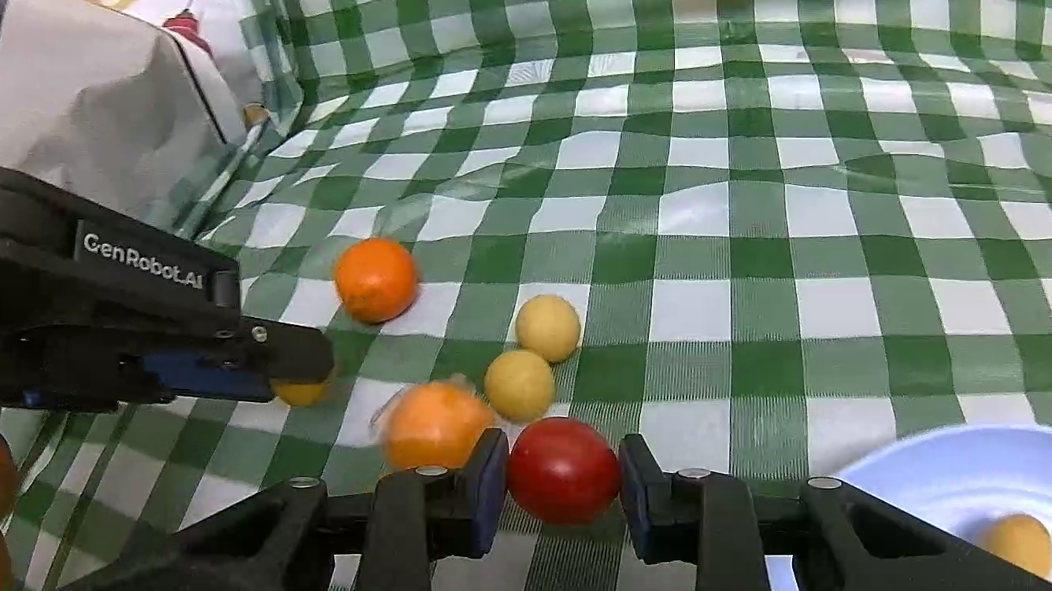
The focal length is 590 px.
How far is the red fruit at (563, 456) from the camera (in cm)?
13.7
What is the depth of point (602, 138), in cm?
33.9
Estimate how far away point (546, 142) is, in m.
0.35
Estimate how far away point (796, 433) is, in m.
0.20
